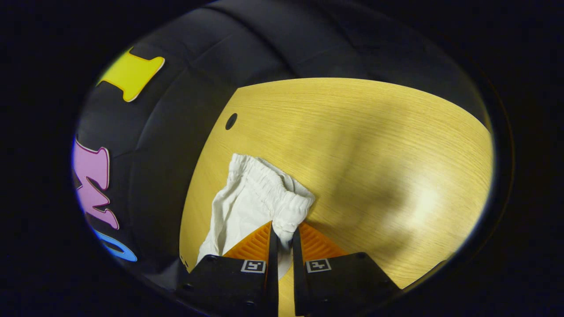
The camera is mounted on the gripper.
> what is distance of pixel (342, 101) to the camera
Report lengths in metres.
0.151 m
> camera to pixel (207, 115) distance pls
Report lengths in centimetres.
41.6 cm
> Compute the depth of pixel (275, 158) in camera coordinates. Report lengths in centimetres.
19.3 cm
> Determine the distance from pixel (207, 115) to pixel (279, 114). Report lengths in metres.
0.333 m
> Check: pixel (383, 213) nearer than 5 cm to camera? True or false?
False
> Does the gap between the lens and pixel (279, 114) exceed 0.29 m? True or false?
False
